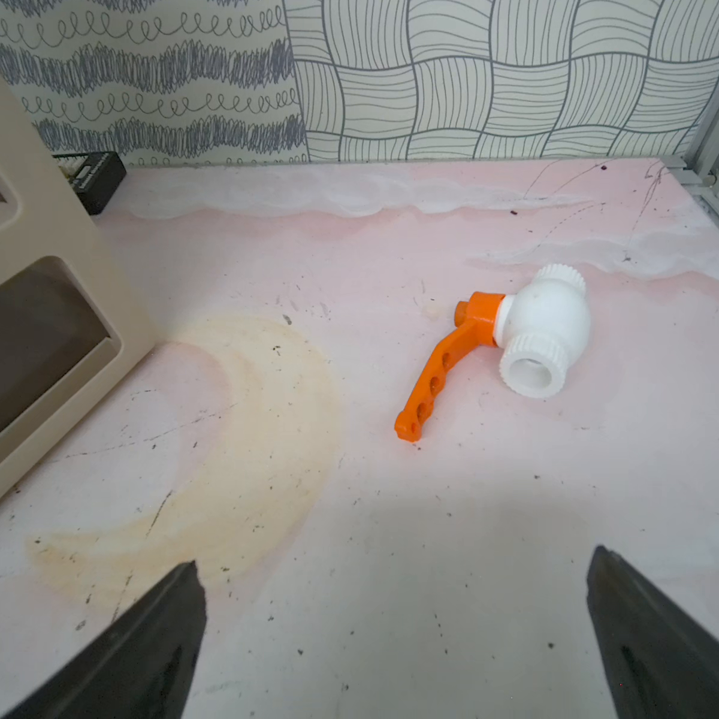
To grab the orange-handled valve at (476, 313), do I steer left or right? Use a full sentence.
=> To reach the orange-handled valve at (476, 313), the hand has to go right.
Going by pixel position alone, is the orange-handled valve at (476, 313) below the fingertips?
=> No.
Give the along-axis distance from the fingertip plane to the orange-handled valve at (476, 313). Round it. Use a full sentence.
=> The approach-axis offset between the TCP and the orange-handled valve at (476, 313) is 14 centimeters.
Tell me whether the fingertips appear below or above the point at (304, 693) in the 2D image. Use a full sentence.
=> In the 2D image, the fingertips are above the point at (304, 693).
